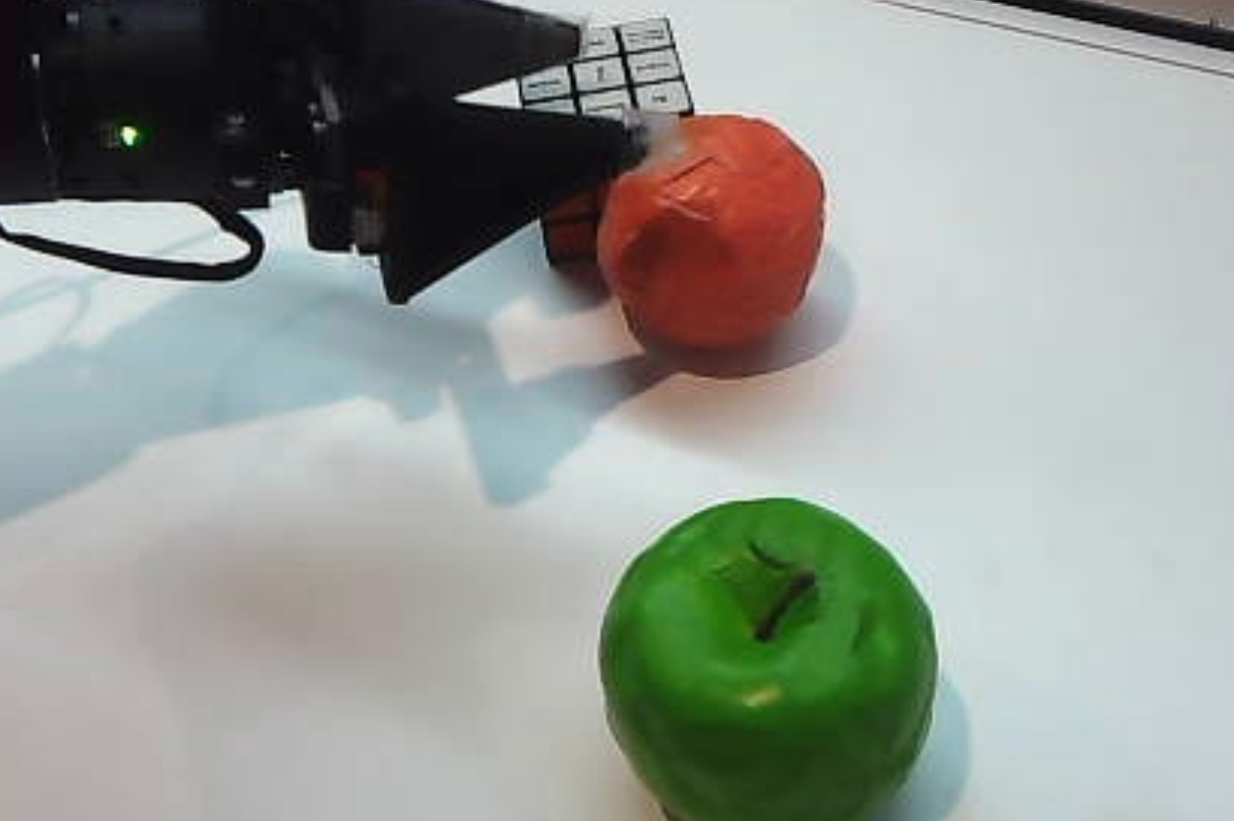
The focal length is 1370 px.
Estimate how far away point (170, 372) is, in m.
0.48
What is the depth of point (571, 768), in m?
0.37
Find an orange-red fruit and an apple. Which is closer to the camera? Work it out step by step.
Orange-red fruit: at (713, 227), depth ≈ 41.7 cm
Apple: at (767, 662), depth ≈ 30.5 cm
Compare the depths: 30.5 < 41.7
Closer to the camera: apple
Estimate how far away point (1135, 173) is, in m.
0.50
